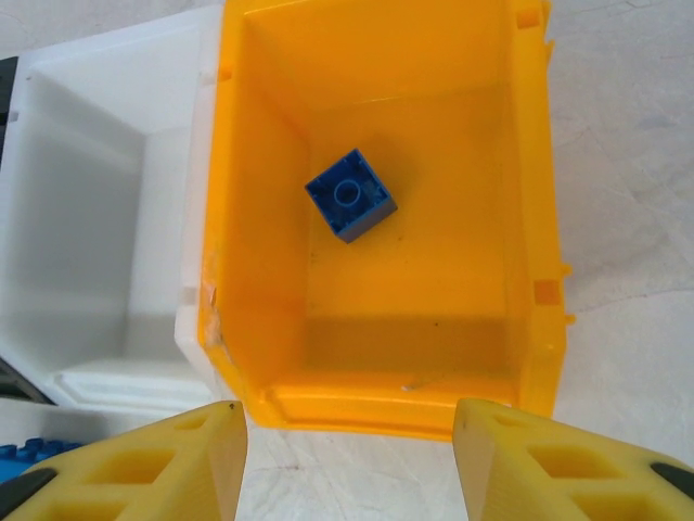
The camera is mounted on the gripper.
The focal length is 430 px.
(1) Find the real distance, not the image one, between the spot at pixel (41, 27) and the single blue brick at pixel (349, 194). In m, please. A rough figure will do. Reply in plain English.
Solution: I'd say 0.32m.
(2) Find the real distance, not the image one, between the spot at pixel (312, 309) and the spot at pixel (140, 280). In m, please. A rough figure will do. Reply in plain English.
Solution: I'd say 0.12m.
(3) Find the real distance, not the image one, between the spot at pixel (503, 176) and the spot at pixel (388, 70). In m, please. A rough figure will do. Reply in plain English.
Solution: I'd say 0.08m.
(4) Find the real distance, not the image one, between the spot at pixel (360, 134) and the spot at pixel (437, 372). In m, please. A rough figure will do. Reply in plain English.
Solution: I'd say 0.13m.
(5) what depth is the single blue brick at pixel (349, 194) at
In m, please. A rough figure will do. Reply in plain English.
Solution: Somewhere near 0.21m.
